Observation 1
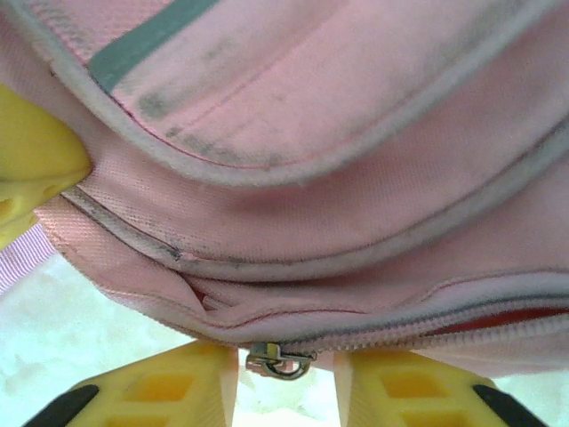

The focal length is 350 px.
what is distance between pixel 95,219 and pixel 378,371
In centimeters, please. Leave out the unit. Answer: 7.7
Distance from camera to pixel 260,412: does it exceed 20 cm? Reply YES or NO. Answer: NO
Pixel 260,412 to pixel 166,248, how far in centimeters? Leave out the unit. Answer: 10.4
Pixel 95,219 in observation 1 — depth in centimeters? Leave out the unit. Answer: 9.0
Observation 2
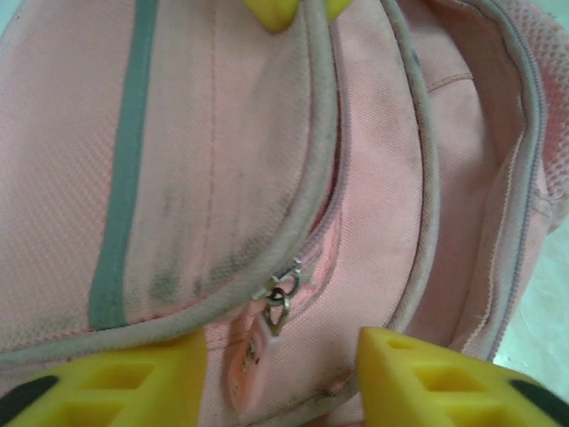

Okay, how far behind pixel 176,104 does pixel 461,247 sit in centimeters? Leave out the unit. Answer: 3.4
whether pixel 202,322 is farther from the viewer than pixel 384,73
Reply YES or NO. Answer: NO
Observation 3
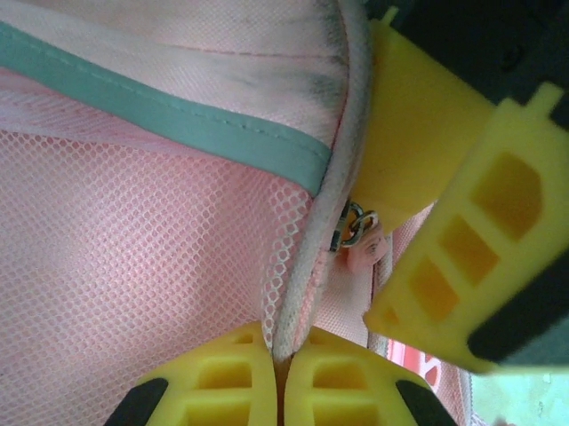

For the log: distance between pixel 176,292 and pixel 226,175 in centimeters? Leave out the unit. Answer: 3.9
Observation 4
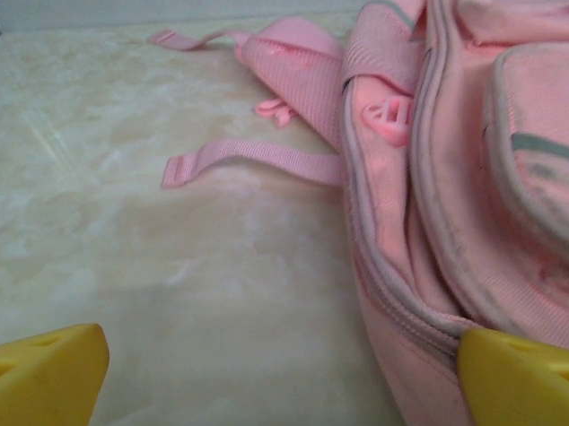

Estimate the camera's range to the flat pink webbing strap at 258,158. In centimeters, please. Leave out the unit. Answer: 20.1
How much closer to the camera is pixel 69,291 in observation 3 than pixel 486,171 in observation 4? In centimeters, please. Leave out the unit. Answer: 2.8
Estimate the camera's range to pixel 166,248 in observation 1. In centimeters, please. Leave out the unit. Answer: 8.7
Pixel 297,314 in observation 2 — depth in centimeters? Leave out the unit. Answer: 10.0
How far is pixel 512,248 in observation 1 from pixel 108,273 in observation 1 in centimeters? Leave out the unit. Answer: 10.0
